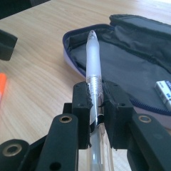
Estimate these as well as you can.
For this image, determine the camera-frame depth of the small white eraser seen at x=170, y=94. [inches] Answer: About 7.5 in.
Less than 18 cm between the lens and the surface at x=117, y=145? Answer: Yes.
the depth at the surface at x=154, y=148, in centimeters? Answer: About 5.3 cm.
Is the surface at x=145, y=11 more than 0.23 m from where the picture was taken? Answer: Yes.
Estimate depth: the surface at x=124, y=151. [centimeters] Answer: About 16.5 cm.
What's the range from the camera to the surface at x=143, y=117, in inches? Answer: About 2.8 in.
